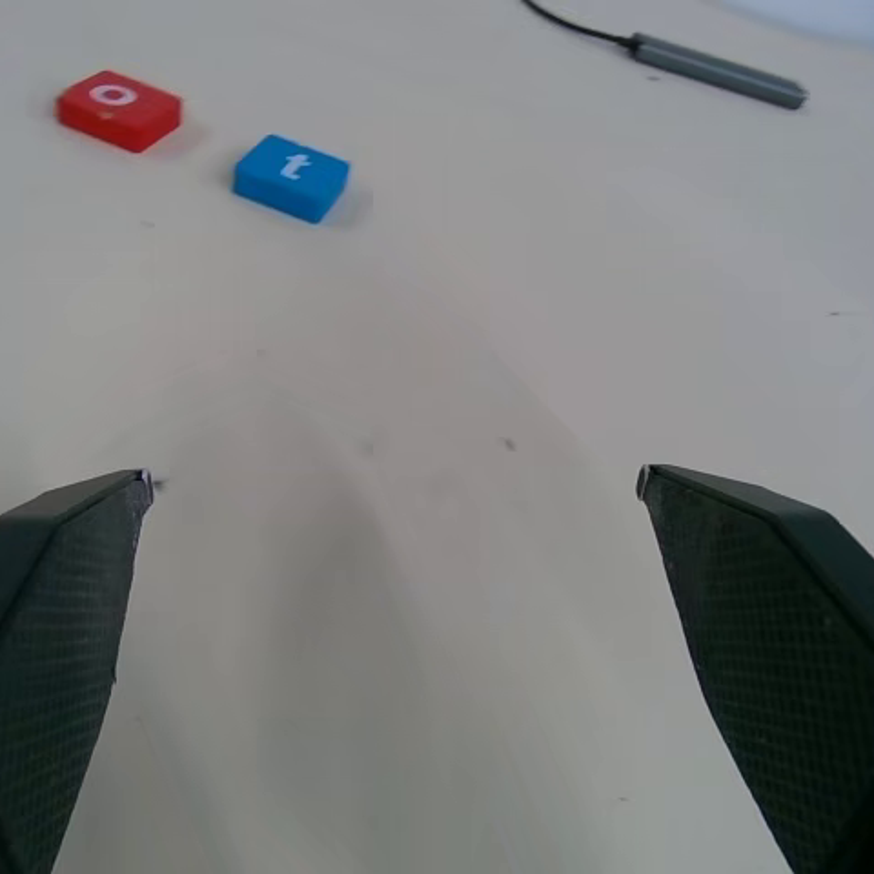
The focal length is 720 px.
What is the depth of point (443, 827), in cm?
12.6
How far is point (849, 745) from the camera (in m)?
0.06
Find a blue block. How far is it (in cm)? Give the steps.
Pixel: (297, 181)
Edge pixels: (242, 159), (340, 196)
Size in pixels = √((340 - 242)² + (196 - 159)²) = 105 px
True size ≈ 3.6 cm
Depth = focal length · true size / size in pixels = 720 · 3.6 / 105 = 24.7 cm
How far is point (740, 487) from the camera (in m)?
0.09
